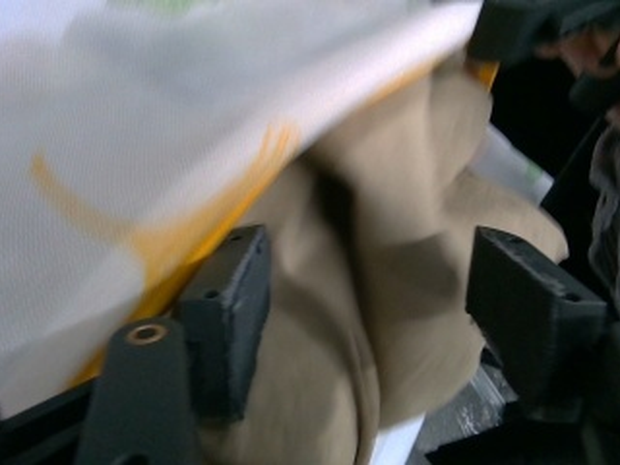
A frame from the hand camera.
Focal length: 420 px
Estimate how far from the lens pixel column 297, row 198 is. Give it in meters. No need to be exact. roughly 0.12 m
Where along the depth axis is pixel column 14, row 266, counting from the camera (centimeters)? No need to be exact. roughly 9 cm
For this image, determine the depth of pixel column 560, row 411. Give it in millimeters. roughly 69 mm
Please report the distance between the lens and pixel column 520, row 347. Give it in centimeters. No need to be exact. roughly 8 cm
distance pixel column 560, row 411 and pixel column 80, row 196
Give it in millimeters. roughly 106 mm
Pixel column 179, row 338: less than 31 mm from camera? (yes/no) no
